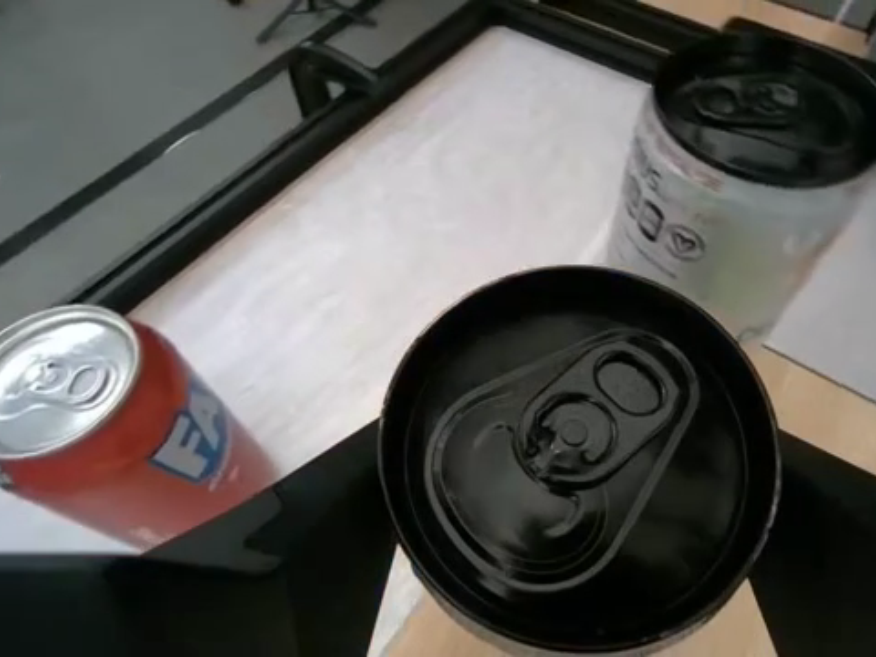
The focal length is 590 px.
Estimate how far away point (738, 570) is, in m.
0.08
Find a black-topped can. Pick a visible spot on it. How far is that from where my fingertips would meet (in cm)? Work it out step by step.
Where the fingertips would meet: at (551, 438), depth ≈ 11.0 cm
Black-topped can: at (765, 134), depth ≈ 13.1 cm
Ahead = object depth − fingertip depth = 13.1 − 11.0 = 2.1 cm
Right of the fingertips ≈ 5.0 cm
Down from the fingertips ≈ -6.4 cm
Total distance = √(ahead² + right² + down²) = √(2.1² + 5.0² + (-6.4)²) = 8.4 cm
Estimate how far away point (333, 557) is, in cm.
7.1
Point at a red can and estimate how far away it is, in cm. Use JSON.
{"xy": [92, 426], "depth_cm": 17.5}
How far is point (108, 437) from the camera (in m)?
0.18
